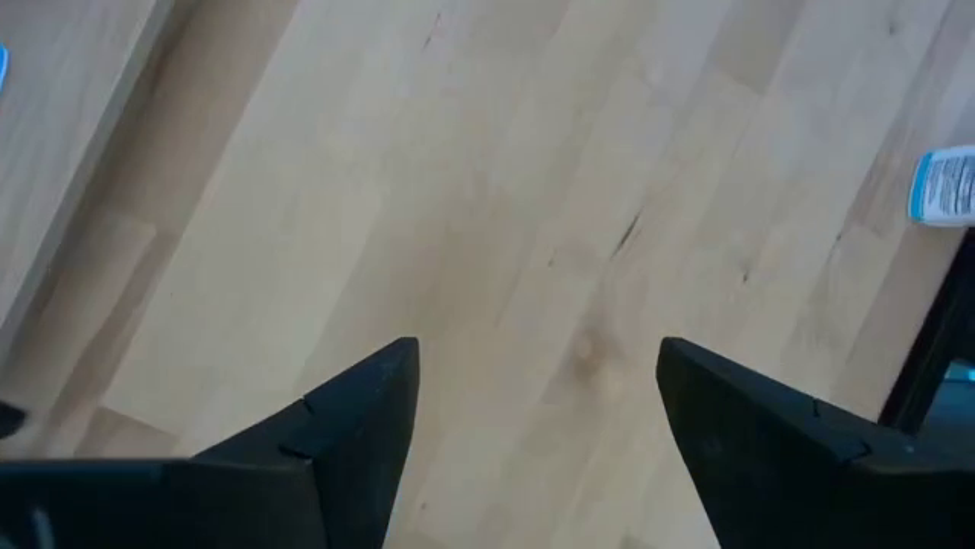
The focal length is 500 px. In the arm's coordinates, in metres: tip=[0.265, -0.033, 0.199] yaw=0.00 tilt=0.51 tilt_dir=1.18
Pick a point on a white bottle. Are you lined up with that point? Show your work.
White bottle: at (942, 197)
Going straight down, the gripper lands at: (443, 346)
Error right in the picture ≈ 0.324 m
Error up in the picture ≈ 0.097 m
Picture right, in the arm's axes = (cos(yaw), sin(yaw)) = (cos(0.00), sin(0.00)) = (1.000, 0.000)
Picture up, in the arm's axes = (-sin(yaw), cos(yaw)) = (0.000, 1.000)
Move = error right · picture right + error up · picture up = 0.324 · (1.000, 0.000) + 0.097 · (0.000, 1.000) = (0.324, 0.097) m
New position = tip + move = (0.265, -0.033) + (0.324, 0.097) = (0.589, 0.064) m
Length of the move = √(0.324² + 0.097²) = 0.338 m
Lined up (within 0.02 m)? 0.338 ≥ 0.02, so no
